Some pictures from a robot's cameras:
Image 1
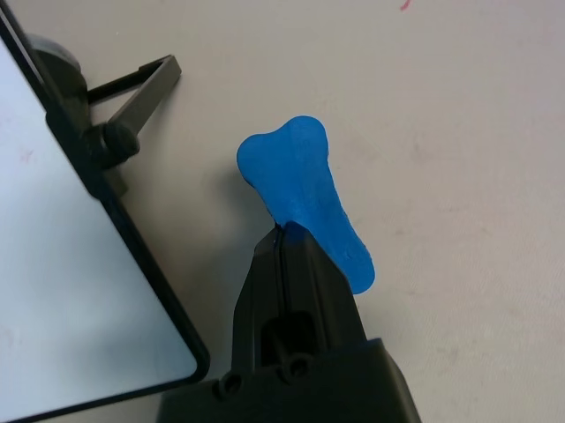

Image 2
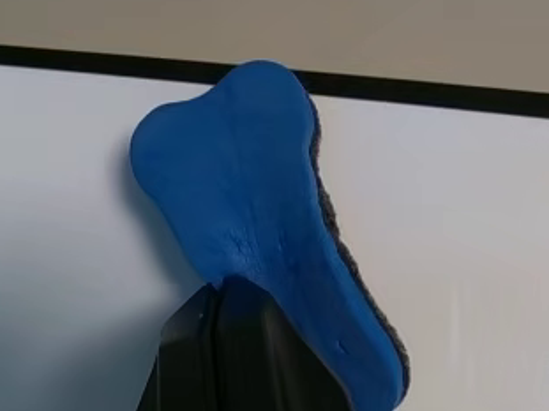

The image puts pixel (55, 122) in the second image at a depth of 17.2 cm.
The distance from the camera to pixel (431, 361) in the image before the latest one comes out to 15.8 cm.
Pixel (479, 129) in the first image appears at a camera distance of 17.2 cm.
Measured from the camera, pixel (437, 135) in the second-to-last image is 17.2 cm away.
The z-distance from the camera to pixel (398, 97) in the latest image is 16.6 cm.
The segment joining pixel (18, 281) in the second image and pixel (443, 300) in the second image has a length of 10.4 cm.
